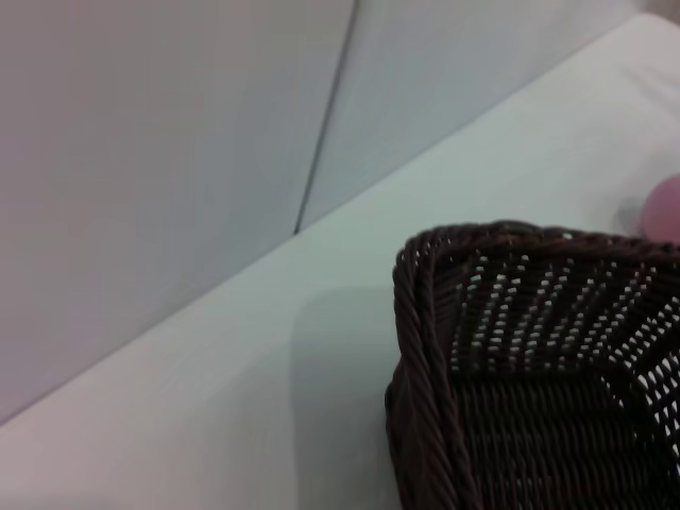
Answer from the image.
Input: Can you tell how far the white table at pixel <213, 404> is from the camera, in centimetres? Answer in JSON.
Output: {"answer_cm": 38}
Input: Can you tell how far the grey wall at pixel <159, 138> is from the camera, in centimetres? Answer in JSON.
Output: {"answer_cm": 29}
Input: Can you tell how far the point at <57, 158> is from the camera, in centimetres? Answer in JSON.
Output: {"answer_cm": 25}
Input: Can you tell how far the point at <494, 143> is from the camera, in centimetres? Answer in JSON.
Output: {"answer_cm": 56}
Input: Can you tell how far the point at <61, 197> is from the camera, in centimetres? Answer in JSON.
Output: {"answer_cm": 27}
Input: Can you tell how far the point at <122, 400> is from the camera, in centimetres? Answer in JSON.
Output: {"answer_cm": 37}
